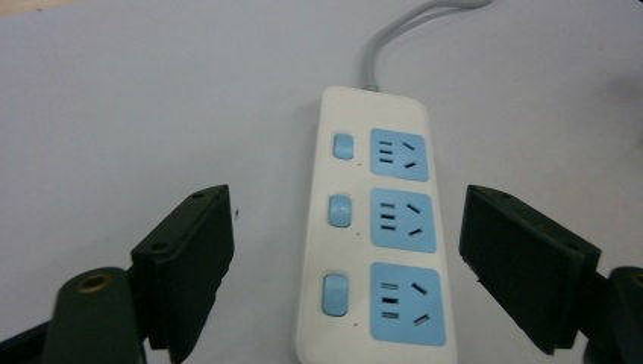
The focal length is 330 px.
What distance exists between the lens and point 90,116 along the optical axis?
21.1 centimetres

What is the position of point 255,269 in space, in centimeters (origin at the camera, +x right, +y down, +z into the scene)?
(-3.6, 4.7, 17.7)

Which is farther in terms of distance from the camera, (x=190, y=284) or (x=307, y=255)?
(x=307, y=255)

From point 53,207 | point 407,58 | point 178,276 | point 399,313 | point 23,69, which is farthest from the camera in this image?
point 407,58

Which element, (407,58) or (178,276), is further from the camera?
(407,58)

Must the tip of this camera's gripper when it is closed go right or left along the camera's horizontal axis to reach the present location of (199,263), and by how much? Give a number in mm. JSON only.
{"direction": "left", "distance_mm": 38}

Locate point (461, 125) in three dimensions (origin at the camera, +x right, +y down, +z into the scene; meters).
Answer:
(0.111, -0.045, 0.261)

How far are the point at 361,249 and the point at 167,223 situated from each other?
0.105 metres

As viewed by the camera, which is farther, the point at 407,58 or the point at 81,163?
the point at 407,58

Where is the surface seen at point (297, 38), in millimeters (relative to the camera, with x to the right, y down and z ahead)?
(-20, -124, 284)

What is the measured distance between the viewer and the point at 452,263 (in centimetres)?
19.7

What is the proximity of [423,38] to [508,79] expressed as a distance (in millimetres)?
88

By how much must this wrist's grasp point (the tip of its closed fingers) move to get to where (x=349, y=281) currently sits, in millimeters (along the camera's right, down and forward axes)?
(4, 39, 42)

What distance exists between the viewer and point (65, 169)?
190 mm

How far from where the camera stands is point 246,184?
0.666 feet

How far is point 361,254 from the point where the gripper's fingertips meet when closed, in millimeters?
57

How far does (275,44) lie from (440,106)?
14.6cm

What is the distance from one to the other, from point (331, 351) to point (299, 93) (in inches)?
7.07

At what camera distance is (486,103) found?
11.03 inches

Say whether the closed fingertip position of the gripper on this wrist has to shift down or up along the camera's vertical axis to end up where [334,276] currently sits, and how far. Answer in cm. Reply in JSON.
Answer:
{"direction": "down", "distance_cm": 3.7}

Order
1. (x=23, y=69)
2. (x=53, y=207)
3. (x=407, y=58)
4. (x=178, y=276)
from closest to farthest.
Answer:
(x=178, y=276) < (x=53, y=207) < (x=23, y=69) < (x=407, y=58)

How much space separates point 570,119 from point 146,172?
342mm

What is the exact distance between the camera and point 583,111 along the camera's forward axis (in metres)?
0.298

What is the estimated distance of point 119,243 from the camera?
173 millimetres

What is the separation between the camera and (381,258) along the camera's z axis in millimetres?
163

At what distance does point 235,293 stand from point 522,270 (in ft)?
0.442

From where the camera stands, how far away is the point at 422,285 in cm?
15.9
